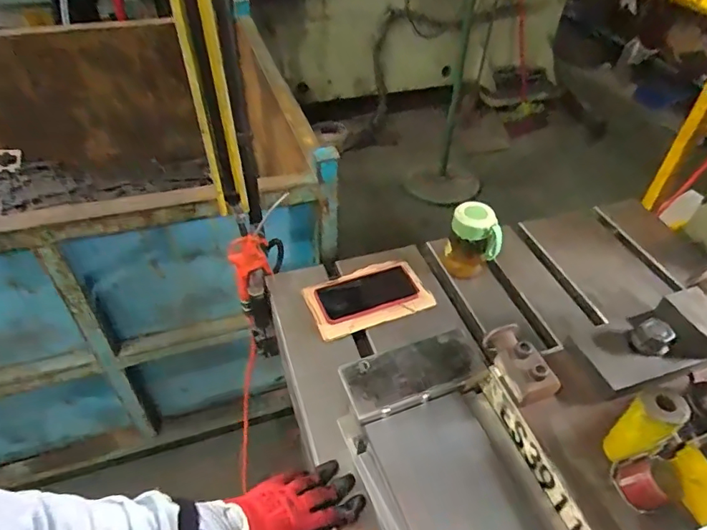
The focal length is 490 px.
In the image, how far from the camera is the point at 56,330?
1178 millimetres

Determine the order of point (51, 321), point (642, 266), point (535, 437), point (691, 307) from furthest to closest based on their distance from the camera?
point (51, 321) → point (642, 266) → point (691, 307) → point (535, 437)

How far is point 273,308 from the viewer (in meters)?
0.828

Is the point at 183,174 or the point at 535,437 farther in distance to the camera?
the point at 183,174

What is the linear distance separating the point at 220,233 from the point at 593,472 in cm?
87.2

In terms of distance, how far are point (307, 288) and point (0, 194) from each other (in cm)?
153.4

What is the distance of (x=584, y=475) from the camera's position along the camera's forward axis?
19.74 inches

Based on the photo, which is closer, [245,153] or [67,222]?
[245,153]

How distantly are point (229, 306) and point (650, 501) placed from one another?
103.5cm

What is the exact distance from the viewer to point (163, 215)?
3.309ft

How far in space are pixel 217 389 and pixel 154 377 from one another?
0.844ft

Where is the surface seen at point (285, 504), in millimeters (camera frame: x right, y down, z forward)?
(-74, 259, 531)

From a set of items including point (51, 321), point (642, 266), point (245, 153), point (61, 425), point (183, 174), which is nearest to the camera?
point (245, 153)

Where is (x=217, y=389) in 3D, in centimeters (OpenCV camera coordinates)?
(-43.9, 40.1, 158.1)

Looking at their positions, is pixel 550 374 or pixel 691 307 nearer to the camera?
pixel 550 374

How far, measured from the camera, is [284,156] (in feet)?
4.633

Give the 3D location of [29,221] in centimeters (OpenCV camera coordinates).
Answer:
(-61.7, -8.3, 93.4)

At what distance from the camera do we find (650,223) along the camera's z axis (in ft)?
3.538

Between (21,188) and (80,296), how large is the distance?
959 mm

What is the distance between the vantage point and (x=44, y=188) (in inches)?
69.13

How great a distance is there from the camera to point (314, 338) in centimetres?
84.4

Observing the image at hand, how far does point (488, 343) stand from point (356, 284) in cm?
30.8

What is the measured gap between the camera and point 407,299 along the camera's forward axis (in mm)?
813
